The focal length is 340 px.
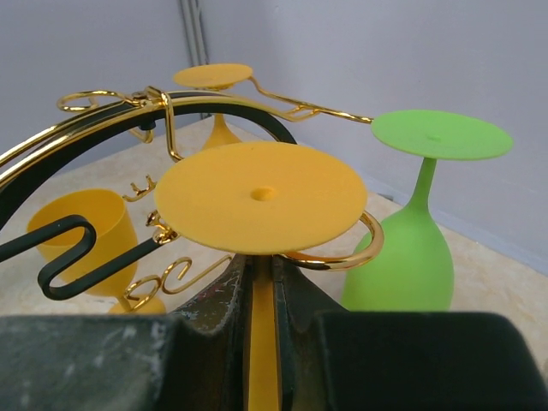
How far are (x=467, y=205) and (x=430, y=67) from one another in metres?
0.208

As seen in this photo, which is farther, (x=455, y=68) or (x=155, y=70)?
(x=155, y=70)

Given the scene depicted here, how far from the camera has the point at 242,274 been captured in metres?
0.111

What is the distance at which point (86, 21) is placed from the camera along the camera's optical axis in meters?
0.642

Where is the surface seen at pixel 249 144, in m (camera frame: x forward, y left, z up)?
(0.149, 0.011, 0.028)

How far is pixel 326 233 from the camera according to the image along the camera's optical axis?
0.337ft

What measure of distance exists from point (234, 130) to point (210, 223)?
0.712 meters

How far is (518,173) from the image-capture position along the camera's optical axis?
427 mm

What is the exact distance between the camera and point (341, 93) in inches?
22.91

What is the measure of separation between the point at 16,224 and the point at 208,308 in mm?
622

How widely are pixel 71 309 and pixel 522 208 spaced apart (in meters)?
0.598

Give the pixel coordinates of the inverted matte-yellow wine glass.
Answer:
(261, 195)

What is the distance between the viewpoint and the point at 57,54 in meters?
0.634

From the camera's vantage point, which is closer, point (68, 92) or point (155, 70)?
point (68, 92)

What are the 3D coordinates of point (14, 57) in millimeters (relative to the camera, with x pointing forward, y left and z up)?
(594, 465, 269)

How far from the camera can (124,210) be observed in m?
0.301

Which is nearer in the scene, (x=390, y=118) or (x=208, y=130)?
(x=390, y=118)

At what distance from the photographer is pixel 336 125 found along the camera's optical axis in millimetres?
621
